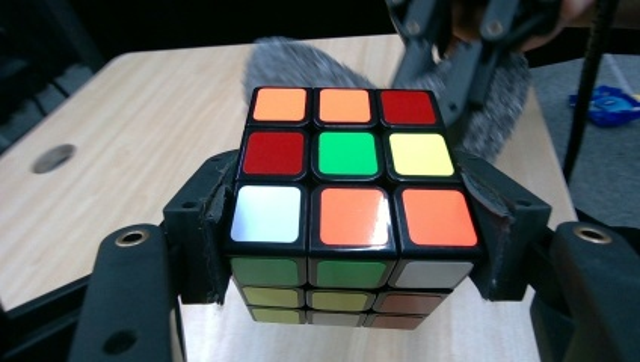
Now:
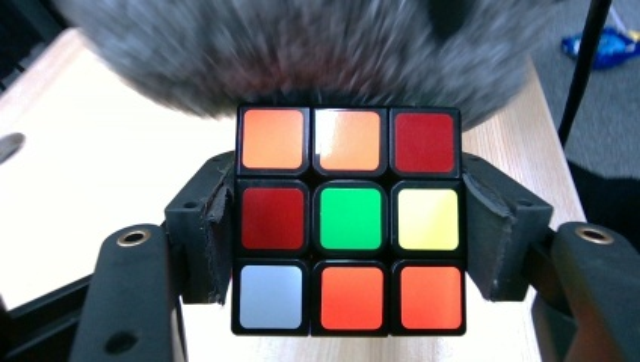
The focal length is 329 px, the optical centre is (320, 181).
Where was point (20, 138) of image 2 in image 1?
[69, 148]
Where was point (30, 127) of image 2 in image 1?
[80, 139]
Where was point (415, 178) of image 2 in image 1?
moved
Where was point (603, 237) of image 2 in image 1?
on the gripper
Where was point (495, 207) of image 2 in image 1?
on the gripper
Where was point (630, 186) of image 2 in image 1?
[634, 236]
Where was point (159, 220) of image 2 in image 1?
hidden
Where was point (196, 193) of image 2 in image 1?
on the gripper
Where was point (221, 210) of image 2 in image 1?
on the gripper
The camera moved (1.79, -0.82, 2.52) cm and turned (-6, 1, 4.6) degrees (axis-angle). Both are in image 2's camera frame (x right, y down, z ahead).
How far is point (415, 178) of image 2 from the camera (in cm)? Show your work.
In image 1: it moved, so can't triangulate
Depth ~ 8.8 cm
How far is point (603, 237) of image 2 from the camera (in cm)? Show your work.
In image 1: it moves with the camera, so can't triangulate
Depth ~ 6.7 cm
